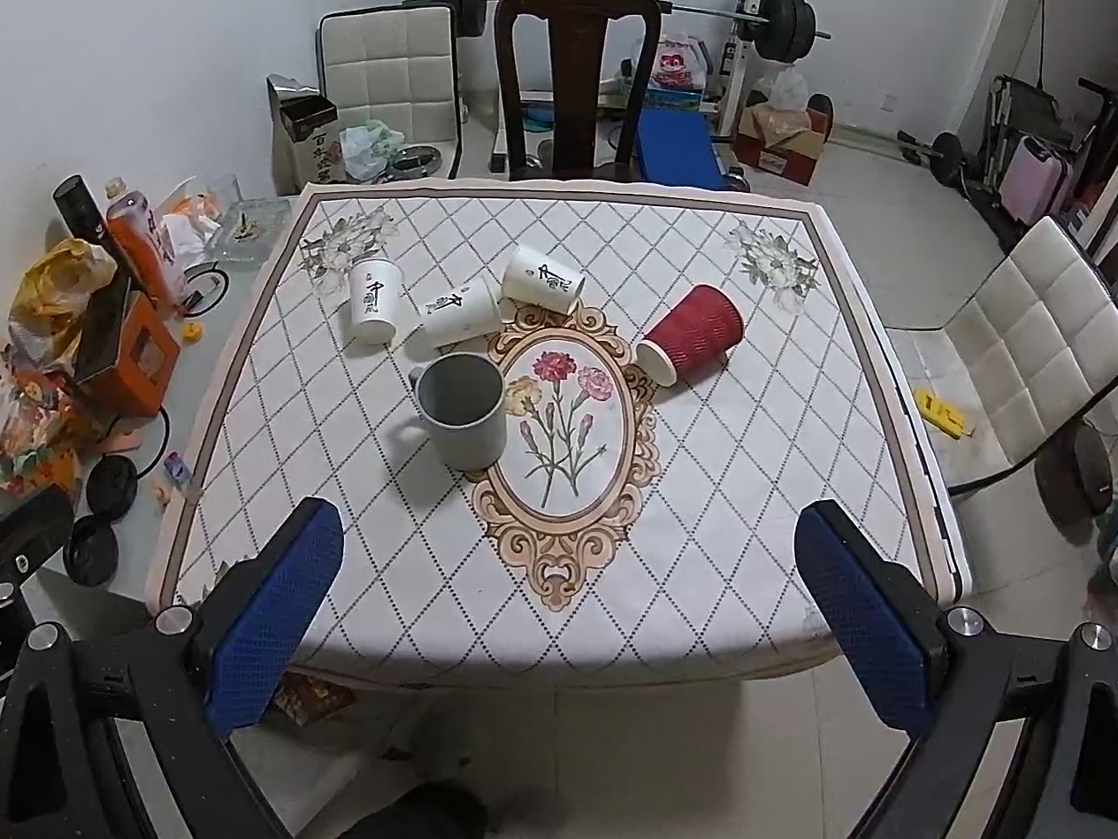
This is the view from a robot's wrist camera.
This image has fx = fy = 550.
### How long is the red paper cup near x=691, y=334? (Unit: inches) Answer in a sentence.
Along its longest axis, the red paper cup near x=691, y=334 measures 5.1 in.

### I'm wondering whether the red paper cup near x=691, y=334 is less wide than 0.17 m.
yes

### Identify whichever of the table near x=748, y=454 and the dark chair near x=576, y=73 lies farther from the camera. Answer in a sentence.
Measured from the camera, the farther of the table near x=748, y=454 and the dark chair near x=576, y=73 is the dark chair.

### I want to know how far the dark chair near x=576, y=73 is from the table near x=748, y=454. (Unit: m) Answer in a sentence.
The vector from the dark chair near x=576, y=73 to the table near x=748, y=454 has a length of 1.115 m.

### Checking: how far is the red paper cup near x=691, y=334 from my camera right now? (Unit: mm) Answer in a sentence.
The distance between the lens and the red paper cup near x=691, y=334 is 600 mm.

